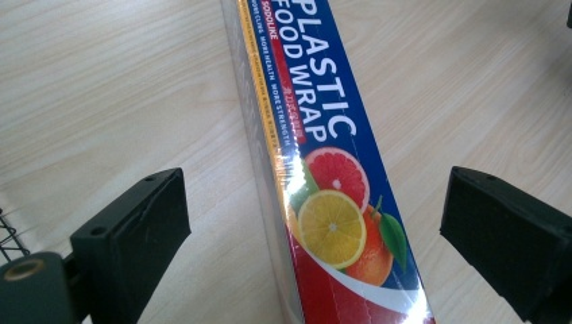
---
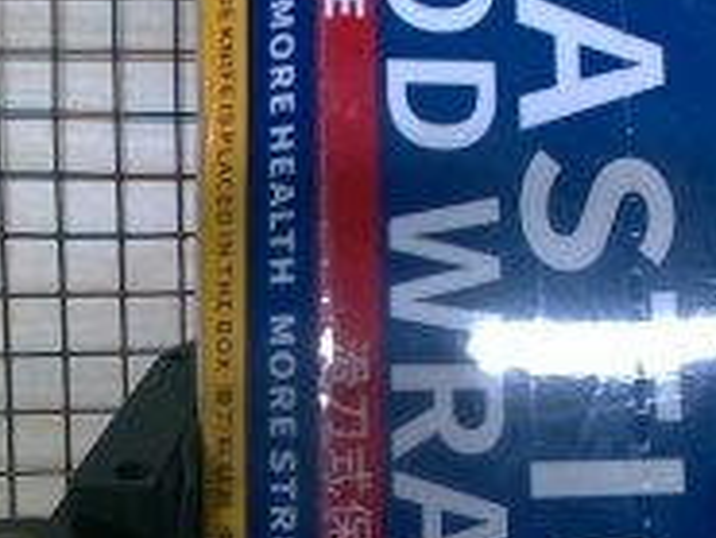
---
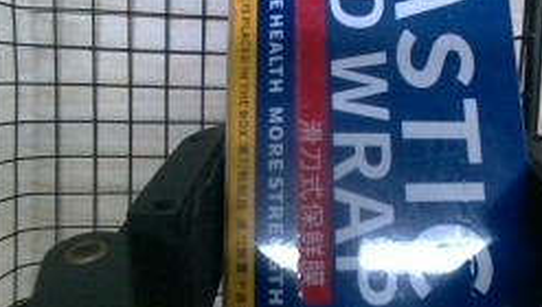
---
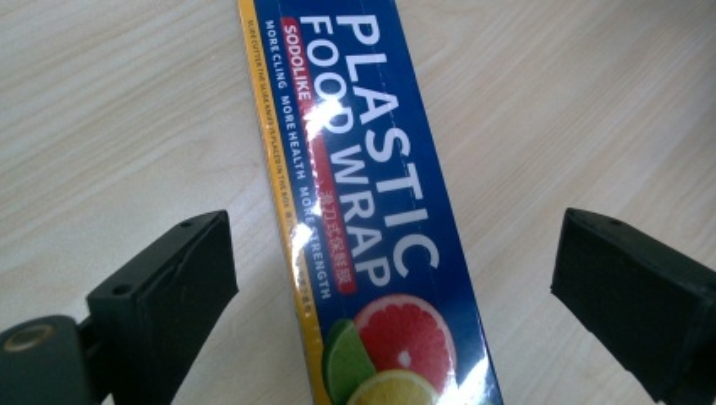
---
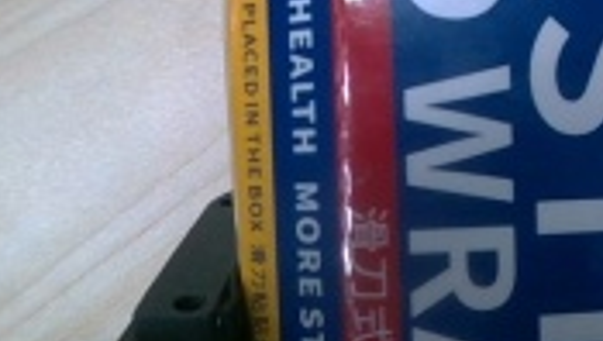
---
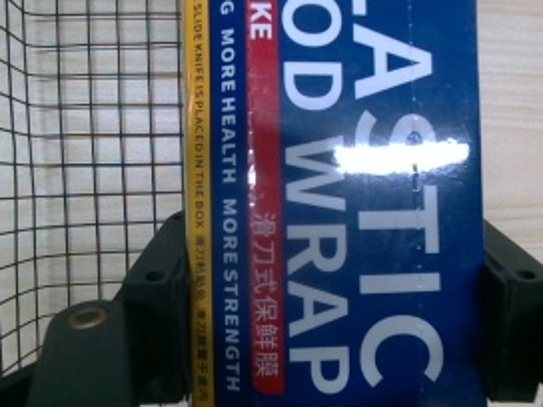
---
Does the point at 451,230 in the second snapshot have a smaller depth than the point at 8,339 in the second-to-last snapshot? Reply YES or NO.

YES

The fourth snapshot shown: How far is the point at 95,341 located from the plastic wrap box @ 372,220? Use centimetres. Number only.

7

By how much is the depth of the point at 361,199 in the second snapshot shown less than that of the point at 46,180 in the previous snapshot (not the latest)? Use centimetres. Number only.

9

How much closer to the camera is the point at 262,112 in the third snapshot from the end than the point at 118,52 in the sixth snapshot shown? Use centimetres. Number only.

8

